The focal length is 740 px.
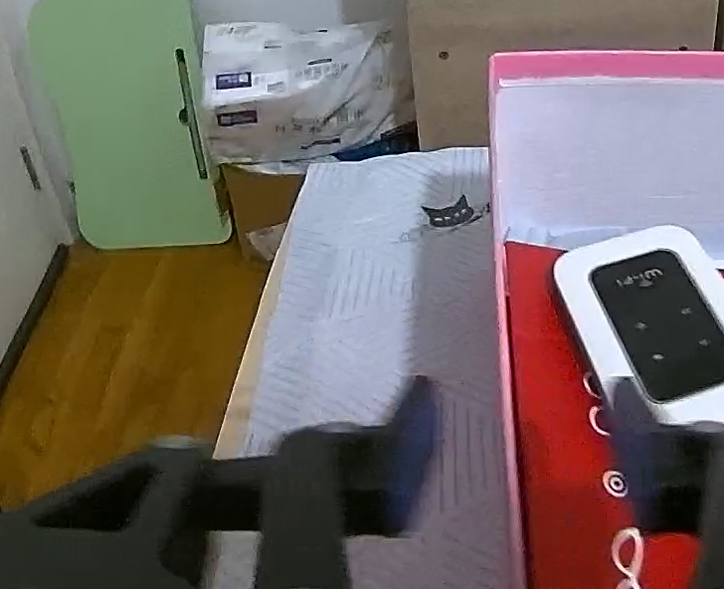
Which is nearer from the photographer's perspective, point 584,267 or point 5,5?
point 584,267

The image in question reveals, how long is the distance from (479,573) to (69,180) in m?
1.531

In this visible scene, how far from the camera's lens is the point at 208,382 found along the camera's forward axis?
4.190ft

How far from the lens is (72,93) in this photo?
1.408 m

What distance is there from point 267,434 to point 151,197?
1310 millimetres

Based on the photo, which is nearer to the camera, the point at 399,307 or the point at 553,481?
the point at 553,481

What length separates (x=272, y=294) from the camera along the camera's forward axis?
1.121 feet

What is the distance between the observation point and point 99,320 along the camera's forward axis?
4.715ft

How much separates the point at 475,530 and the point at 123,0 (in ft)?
4.343

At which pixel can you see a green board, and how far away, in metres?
(128, 113), 1.411 metres

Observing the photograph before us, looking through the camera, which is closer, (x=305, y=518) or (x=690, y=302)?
(x=305, y=518)

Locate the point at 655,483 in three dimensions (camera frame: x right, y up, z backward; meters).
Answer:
(0.039, -0.026, -0.094)

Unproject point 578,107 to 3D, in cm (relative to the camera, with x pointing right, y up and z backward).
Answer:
(8.4, 7.4, -28.0)

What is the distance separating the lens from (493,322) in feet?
0.993

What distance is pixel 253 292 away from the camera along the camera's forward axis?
1.425m

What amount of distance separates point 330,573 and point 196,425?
1.189 metres

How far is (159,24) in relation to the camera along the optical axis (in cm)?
130.4

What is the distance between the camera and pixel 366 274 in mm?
341
